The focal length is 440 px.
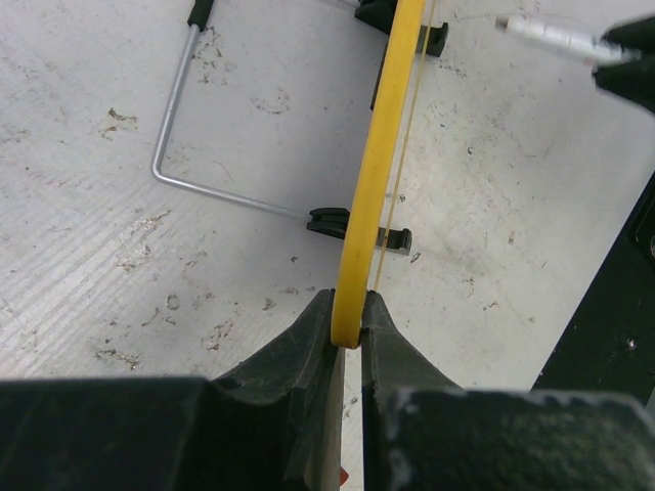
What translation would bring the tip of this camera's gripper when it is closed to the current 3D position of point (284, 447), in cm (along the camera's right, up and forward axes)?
(-1.3, -0.5, -9.6)

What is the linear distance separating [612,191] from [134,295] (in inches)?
16.69

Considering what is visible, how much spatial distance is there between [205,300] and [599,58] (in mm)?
240

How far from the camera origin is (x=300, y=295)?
28.8 cm

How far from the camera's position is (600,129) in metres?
0.409

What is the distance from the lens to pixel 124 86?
0.856 ft

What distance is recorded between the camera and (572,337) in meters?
0.374

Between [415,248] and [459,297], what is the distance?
0.054 metres

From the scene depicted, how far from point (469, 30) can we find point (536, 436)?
393mm

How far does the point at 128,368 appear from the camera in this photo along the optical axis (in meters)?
0.249

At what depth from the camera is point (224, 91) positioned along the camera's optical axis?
0.920ft

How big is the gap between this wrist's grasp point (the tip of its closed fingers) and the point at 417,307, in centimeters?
18.2

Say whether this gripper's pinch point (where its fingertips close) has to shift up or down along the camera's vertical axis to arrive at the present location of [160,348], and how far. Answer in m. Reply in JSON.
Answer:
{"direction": "down", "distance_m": 0.039}

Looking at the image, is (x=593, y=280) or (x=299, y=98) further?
(x=593, y=280)

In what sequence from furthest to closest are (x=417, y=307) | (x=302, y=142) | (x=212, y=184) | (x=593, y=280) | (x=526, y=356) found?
(x=593, y=280)
(x=526, y=356)
(x=417, y=307)
(x=302, y=142)
(x=212, y=184)

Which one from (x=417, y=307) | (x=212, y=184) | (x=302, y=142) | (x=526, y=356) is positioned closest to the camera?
(x=212, y=184)

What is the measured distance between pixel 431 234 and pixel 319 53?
0.495 ft

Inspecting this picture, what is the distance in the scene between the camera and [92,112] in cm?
25.4

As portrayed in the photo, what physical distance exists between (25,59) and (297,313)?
202 millimetres

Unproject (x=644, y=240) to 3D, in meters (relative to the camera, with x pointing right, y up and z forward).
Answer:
(0.318, 0.005, 0.416)

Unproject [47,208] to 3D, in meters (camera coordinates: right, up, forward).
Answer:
(-0.145, 0.019, 0.243)

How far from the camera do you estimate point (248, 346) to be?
274 millimetres

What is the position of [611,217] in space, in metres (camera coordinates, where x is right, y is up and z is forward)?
(0.276, 0.027, 0.406)

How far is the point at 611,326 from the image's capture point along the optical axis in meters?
0.394

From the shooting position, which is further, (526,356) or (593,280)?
(593,280)

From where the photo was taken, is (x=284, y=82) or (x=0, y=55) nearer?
(x=0, y=55)

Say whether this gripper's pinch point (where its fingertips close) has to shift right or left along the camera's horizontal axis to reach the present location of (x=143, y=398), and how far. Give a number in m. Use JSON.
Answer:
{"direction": "left", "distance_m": 0.022}
